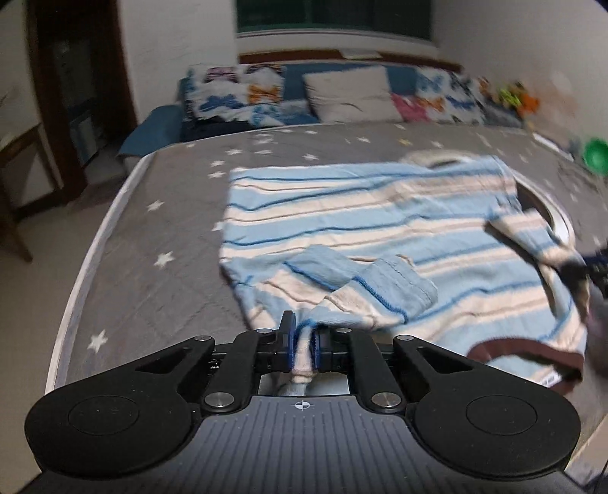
Input: Compare pixel (x=205, y=170) with pixel (x=343, y=475): which one is closer to the camera?
[1] pixel (x=205, y=170)
[2] pixel (x=343, y=475)
Output: [2]
Input: Distance from pixel (x=267, y=273) to pixel (x=205, y=170)?
[1] 777mm
[2] 456mm
[3] 268mm
[4] 158mm
Output: [3]
Input: If I'm looking through this camera, how far away is pixel (x=236, y=382)?
[1] 18mm
[2] 35mm
[3] 9mm
[4] 68mm
Output: [4]
Input: I want to know how far pixel (x=250, y=414) is from the camera.
[1] 28mm
[2] 56mm
[3] 14mm
[4] 7mm
Output: [2]
Input: Tell me the distance from the camera to pixel (x=329, y=146).
[1] 334mm
[2] 481mm
[3] 692mm
[4] 232mm
Output: [2]
Input: Estimate depth: pixel (x=486, y=333).
[1] 186mm
[2] 386mm
[3] 1662mm
[4] 801mm
Output: [1]
Input: Measure how far pixel (x=329, y=146) and pixel (x=250, y=414) are from each other.
[1] 482mm
[2] 971mm
Output: [1]
Input: What's the distance from my viewpoint to pixel (x=267, y=273)?
[1] 244mm
[2] 443mm
[3] 805mm
Output: [1]
